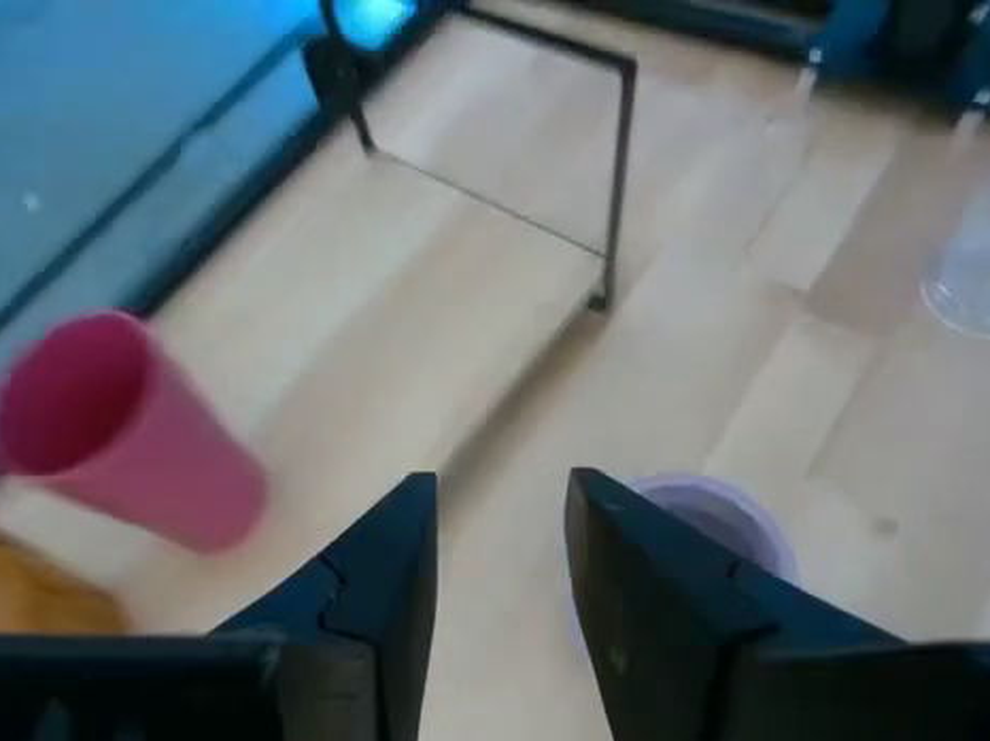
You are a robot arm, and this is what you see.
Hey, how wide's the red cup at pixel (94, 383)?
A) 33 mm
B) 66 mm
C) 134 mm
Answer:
B
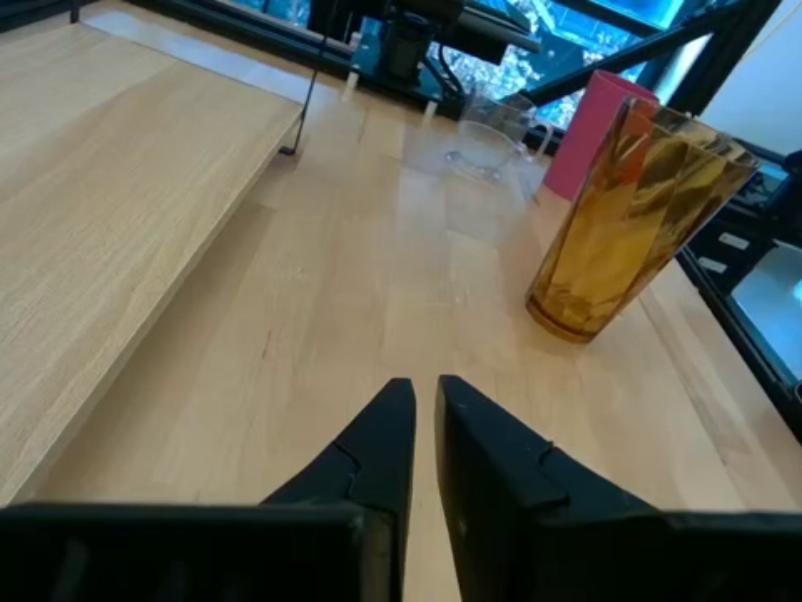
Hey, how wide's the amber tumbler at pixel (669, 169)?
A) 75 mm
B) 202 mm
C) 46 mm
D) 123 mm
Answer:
A
